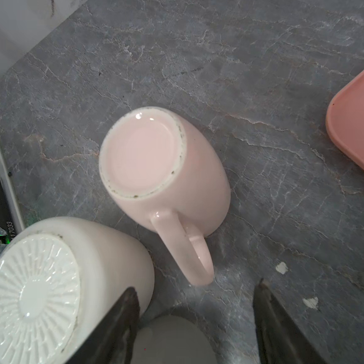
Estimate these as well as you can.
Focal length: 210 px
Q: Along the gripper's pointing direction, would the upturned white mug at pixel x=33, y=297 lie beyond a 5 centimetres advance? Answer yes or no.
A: no
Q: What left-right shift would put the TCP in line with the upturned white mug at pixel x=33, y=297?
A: 9.4 centimetres left
